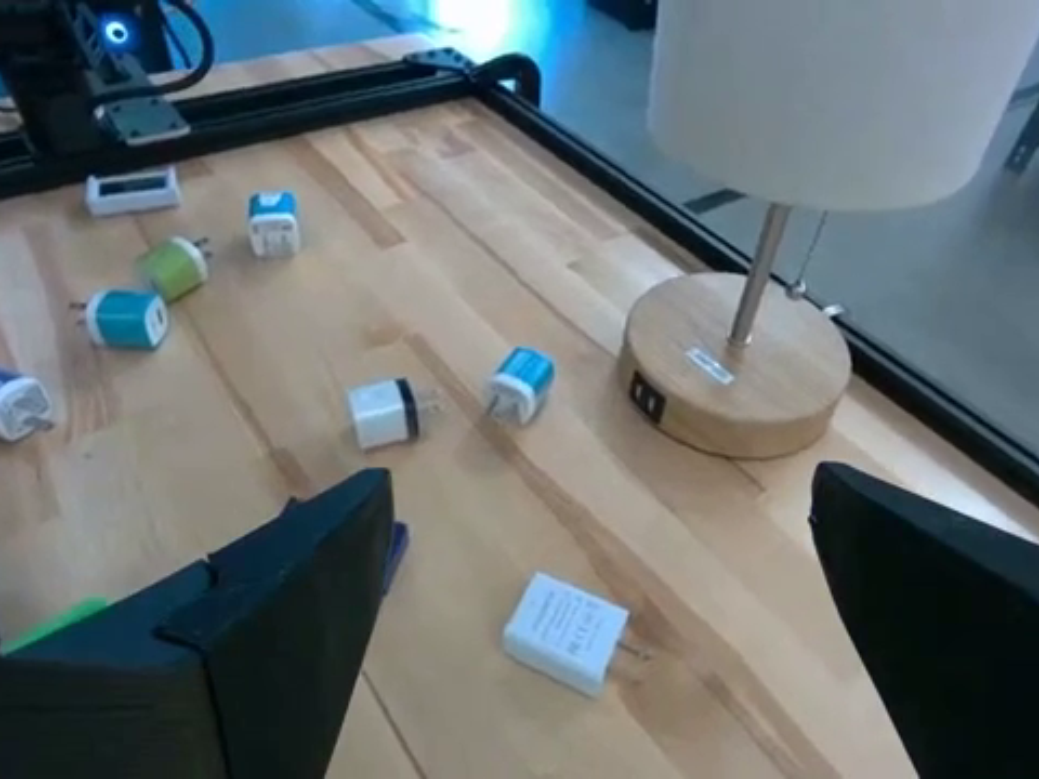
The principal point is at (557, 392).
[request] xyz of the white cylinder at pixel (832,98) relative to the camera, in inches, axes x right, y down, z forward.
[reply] [4.1, -4.2, 10.3]
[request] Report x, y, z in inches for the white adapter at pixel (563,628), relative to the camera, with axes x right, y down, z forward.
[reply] [0.2, 4.2, 12.1]
